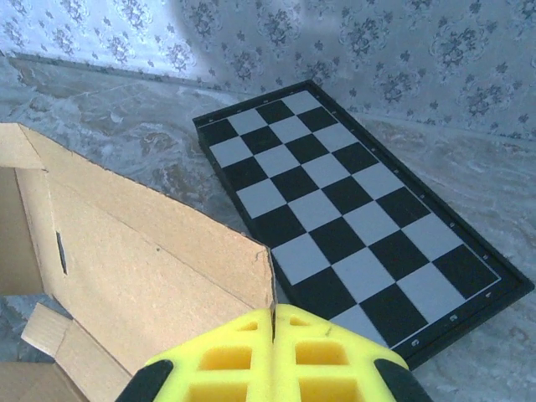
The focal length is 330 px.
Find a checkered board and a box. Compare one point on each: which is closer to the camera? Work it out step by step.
Checkered board: pixel (373, 255), depth ~ 29.5 cm
Box: pixel (147, 274), depth ~ 18.0 cm
Comparison: 18.0 < 29.5
Closer to the camera: box
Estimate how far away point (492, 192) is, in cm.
38.5
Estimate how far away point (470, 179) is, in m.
0.398
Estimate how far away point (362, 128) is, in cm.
39.9
